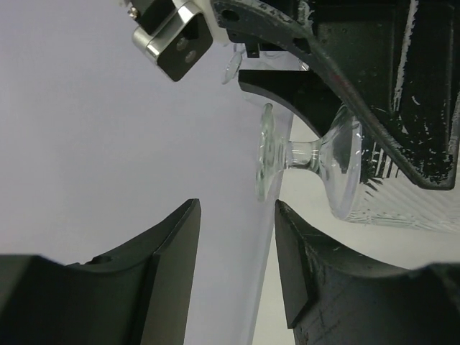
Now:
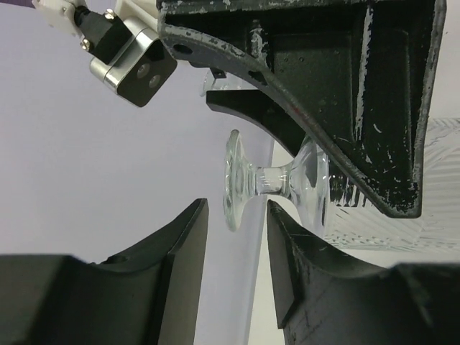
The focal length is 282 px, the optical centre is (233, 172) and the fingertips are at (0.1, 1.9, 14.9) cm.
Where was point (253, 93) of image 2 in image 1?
[283, 74]
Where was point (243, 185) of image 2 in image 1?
[274, 157]
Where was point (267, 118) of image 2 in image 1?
[297, 98]
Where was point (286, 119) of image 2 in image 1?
[316, 100]
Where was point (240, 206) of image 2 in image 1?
[270, 178]
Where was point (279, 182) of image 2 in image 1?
[309, 156]
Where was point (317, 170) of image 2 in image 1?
[351, 143]
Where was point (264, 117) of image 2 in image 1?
[295, 98]
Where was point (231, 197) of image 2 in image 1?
[264, 168]
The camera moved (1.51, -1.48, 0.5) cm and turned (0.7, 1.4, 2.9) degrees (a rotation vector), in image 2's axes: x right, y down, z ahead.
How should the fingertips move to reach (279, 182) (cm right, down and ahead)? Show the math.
In image 1: (309, 156)
Lens distortion: small
With the camera's turn undone = (309, 156) rotated by (-0.7, -1.4, -2.9) degrees = (301, 156)
Disparity in y = 156 - 182 = -26 px
Pixels from centre = 156 - 172 = -16 px
Depth = (focal length * move down - pixels from centre * move ahead) / disparity = (282 * (-1.48) - (-16) * 0.5) / (-26) = (-417.36 - (-8)) / (-26) = -409.36 / (-26) = 15.7 cm
Right of the camera = (x - centre x) * depth / focal length = (279 - 233) * 15.7 / 282 = 2.6 cm
Down from the camera = (y - centre y) * depth / focal length = (182 - 172) * 15.7 / 282 = 0.6 cm
Offset = (right, down, depth) - fingertips = (2.6, 0.6, 15.7) - (0.1, 1.9, 14.9) = (2.5, -1.3, 0.8) cm
Would the fingertips close on that exact spot? no
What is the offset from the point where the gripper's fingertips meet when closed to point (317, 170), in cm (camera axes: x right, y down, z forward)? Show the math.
In image 1: (351, 143)
Lens distortion: small
With the camera's turn undone = (351, 143) rotated by (-0.7, -1.4, -2.9) degrees = (341, 141)
Disparity in y = 141 - 170 = -29 px
Pixels from centre = 141 - 172 = -31 px
Depth = (focal length * move down - pixels from centre * move ahead) / disparity = (282 * (-1.48) - (-31) * 0.5) / (-29) = (-417.36 - (-15.5)) / (-29) = -401.86 / (-29) = 13.9 cm
Right of the camera = (x - centre x) * depth / focal length = (317 - 233) * 13.9 / 282 = 4.1 cm
Down from the camera = (y - centre y) * depth / focal length = (170 - 172) * 13.9 / 282 = -0.1 cm
Offset = (right, down, depth) - fingertips = (4.1, -0.1, 13.9) - (0.1, 1.9, 14.9) = (4.0, -2.0, -1.0) cm
Would the fingertips close on that exact spot? no
